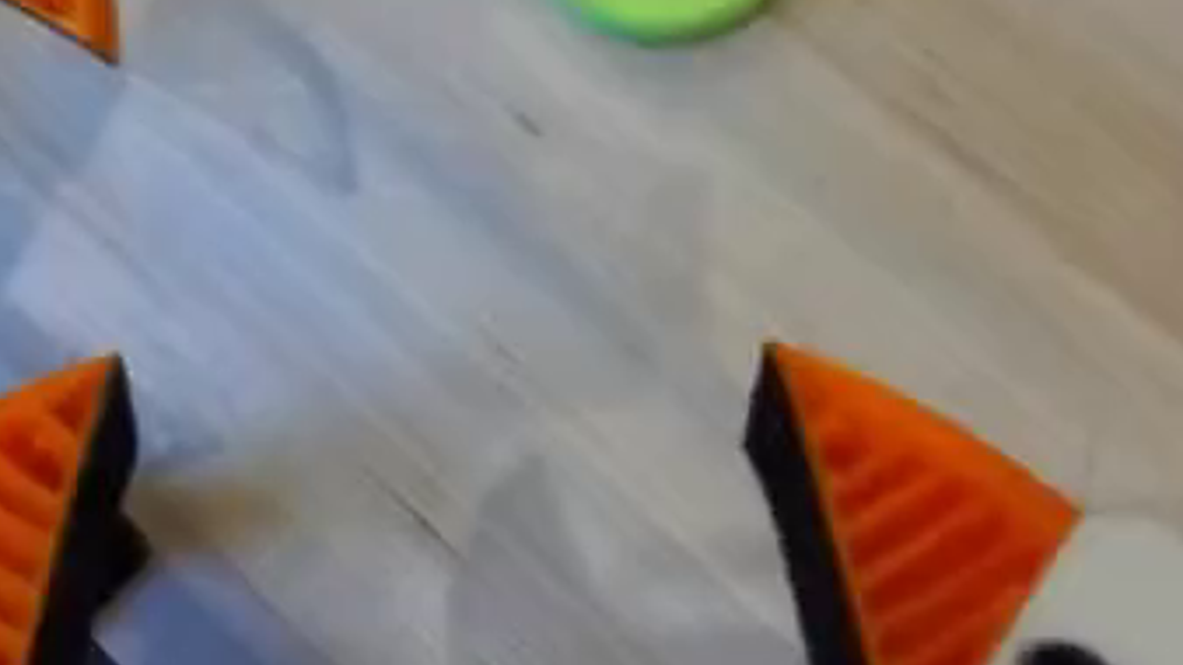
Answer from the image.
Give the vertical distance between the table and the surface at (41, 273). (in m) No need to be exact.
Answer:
It's 0.00 meters up.
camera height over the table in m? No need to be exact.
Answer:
The camera is at 0.42 meters.
